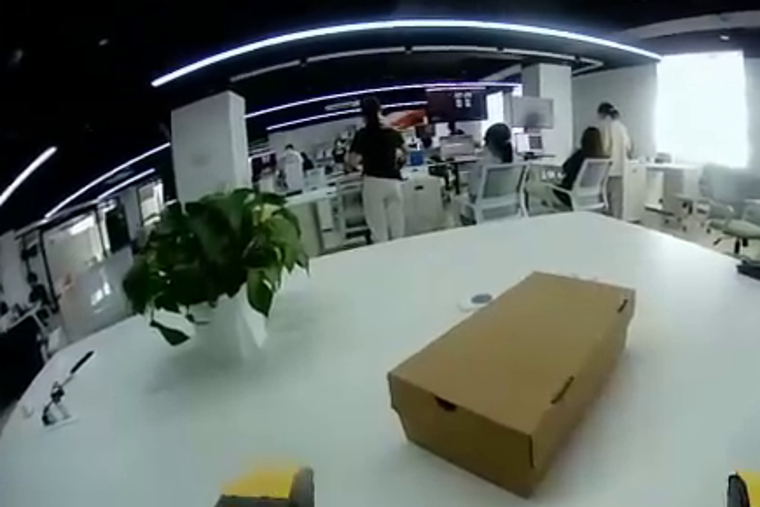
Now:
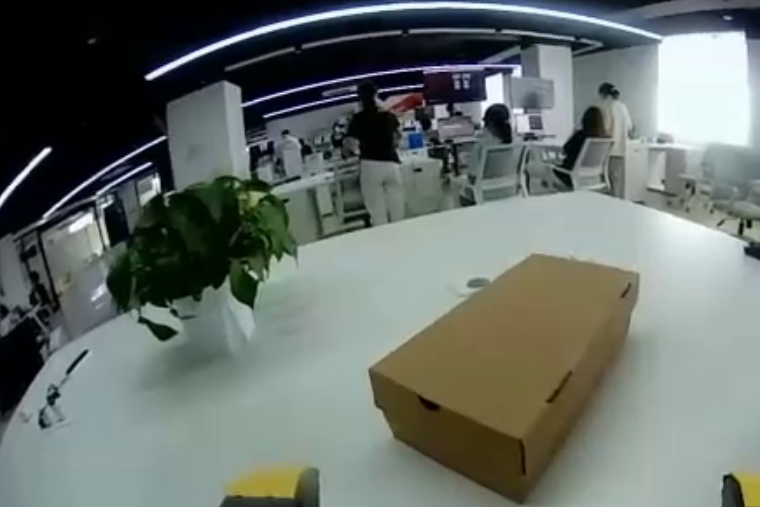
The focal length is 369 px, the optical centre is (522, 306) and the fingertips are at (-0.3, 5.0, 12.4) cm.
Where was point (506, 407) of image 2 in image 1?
[515, 406]
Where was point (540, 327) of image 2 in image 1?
[544, 338]
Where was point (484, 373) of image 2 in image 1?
[495, 377]
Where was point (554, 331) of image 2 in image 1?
[557, 341]
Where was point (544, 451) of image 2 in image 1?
[549, 449]
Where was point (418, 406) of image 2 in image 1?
[435, 407]
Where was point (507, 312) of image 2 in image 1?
[512, 324]
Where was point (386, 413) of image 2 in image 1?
[402, 415]
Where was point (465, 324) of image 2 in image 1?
[474, 335]
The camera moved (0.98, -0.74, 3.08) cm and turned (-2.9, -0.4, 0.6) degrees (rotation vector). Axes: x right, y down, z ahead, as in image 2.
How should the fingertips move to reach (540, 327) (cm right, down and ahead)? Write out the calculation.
Match in image 1: (544, 338)
Lens distortion: small
Without the rotation = (544, 338) rotated by (2.9, 0.4, -0.6) degrees = (547, 319)
Disparity in y = 319 - 327 = -8 px, too small to triangulate
Estimated depth ≈ 35.0 cm
Right of the camera = (x - centre x) · depth / focal length = (540 - 522) · 35.0 / 369 = 1.7 cm
Down from the camera = (y - centre y) · depth / focal length = (327 - 306) · 35.0 / 369 = 2.0 cm
From the fingertips = (right, down, depth) - fingertips = (1.7, 2.0, 35.0) - (-0.3, 5.0, 12.4) = (2.0, -3.0, 22.6) cm
Between the fingers? no
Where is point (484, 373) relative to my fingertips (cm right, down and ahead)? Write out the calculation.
Match in image 1: (495, 377)
Lens distortion: small
Without the rotation = (495, 377) rotated by (2.9, 0.4, -0.6) degrees = (498, 358)
Disparity in y = 358 - 373 = -15 px
Pixels from centre = 358 - 306 = 52 px
Depth = (focal length · move down - pixels from centre · move ahead) / disparity = (369 · (-0.74) - 52 · 3.08) / (-15) = (-273.06 - 160.16) / (-15) = -433.22 / (-15) = 28.9 cm
Right of the camera = (x - centre x) · depth / focal length = (484 - 522) · 28.9 / 369 = -3.0 cm
Down from the camera = (y - centre y) · depth / focal length = (373 - 306) · 28.9 / 369 = 5.2 cm
From the fingertips = (right, down, depth) - fingertips = (-3.0, 5.2, 28.9) - (-0.3, 5.0, 12.4) = (-2.7, 0.2, 16.5) cm
Between the fingers? no
